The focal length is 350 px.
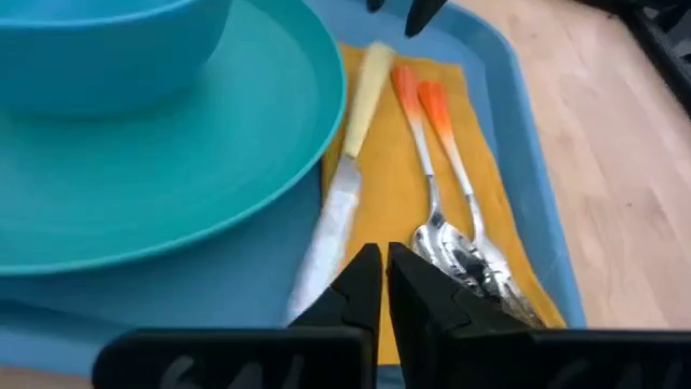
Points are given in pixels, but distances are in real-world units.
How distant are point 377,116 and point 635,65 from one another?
0.39m

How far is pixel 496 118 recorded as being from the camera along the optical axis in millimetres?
281

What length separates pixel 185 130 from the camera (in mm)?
198

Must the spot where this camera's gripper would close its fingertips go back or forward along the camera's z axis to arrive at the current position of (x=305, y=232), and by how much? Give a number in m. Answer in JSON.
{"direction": "forward", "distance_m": 0.077}

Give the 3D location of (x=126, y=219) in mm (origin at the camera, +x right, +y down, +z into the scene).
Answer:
(-103, 11, 161)

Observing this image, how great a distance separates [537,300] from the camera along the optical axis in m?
0.18

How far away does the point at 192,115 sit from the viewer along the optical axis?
0.674 ft

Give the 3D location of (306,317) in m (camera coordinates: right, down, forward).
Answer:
(-0.007, 0.021, 0.061)

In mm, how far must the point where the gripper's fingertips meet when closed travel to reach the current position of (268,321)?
77

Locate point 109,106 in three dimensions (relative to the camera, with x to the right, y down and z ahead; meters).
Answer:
(-0.108, -0.041, 0.157)

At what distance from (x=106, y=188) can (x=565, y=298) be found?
237 millimetres

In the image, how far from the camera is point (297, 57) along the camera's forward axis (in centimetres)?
24.0

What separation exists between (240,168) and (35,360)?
11.3 centimetres

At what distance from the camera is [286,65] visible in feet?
0.78

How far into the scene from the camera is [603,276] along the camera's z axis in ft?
0.73

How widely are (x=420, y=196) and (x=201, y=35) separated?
0.14m

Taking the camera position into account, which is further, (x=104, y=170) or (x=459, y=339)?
(x=104, y=170)

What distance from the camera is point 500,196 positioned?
22.1 centimetres

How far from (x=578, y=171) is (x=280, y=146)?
9.35 inches

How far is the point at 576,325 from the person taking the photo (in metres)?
0.17

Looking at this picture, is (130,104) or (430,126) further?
(430,126)

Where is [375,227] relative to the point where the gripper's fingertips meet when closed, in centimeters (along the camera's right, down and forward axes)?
(0.5, -0.2, 8.0)

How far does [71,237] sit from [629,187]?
378 millimetres

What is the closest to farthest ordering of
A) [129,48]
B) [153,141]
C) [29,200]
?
1. [129,48]
2. [29,200]
3. [153,141]

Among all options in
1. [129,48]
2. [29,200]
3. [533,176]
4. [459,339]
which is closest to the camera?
[459,339]

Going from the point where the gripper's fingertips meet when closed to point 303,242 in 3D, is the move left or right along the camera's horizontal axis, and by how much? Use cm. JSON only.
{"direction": "left", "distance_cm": 3.3}

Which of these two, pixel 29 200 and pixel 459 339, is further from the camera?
pixel 29 200
